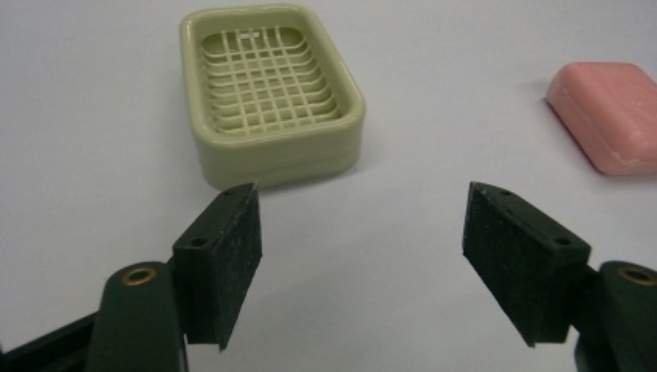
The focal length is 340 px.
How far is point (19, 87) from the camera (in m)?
0.202
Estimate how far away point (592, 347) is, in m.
0.061
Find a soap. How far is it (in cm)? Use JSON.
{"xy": [611, 117], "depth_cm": 18.6}
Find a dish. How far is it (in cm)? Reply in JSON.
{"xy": [270, 93], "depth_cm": 19.0}
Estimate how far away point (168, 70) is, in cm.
22.2
